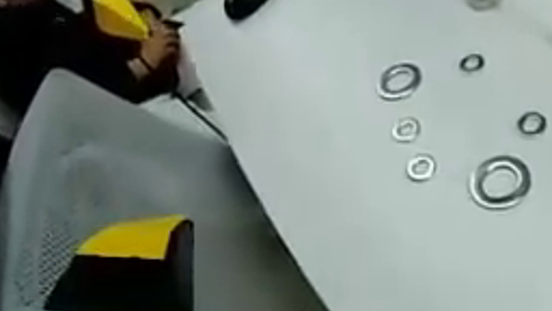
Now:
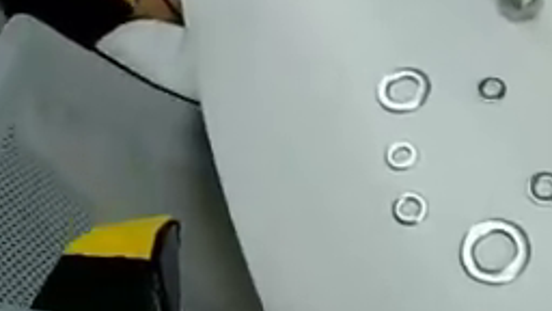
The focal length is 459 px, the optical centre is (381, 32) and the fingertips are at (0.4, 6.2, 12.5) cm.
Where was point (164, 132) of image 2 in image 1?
[200, 170]
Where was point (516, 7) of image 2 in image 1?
out of view
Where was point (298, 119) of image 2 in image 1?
[314, 127]
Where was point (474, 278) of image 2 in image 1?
[484, 207]
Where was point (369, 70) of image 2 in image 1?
[366, 73]
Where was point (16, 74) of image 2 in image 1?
[53, 127]
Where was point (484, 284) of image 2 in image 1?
[493, 210]
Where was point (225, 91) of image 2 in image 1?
[247, 124]
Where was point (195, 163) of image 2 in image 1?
[235, 196]
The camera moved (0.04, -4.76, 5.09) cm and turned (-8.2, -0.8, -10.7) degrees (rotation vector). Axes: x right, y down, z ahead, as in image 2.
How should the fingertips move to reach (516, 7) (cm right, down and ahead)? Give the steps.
In image 1: out of view, so can't triangulate
Estimated depth ~ 31.9 cm
Right of the camera ~ 9.7 cm
Down from the camera ~ -1.8 cm
Offset = (right, down, depth) - fingertips = (9.7, -1.8, 31.9) - (0.4, 6.2, 12.5) = (9.3, -8.0, 19.4) cm
Is that point where the fingertips would close? no
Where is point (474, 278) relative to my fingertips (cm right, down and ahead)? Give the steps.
In image 1: (484, 207)
Lens distortion: too large to triangulate
Estimated depth ~ 20.0 cm
Right of the camera ~ 4.6 cm
Down from the camera ~ 12.1 cm
Offset = (right, down, depth) - fingertips = (4.6, 12.1, 20.0) - (0.4, 6.2, 12.5) = (4.2, 5.9, 7.5) cm
Is that point where the fingertips would close? no
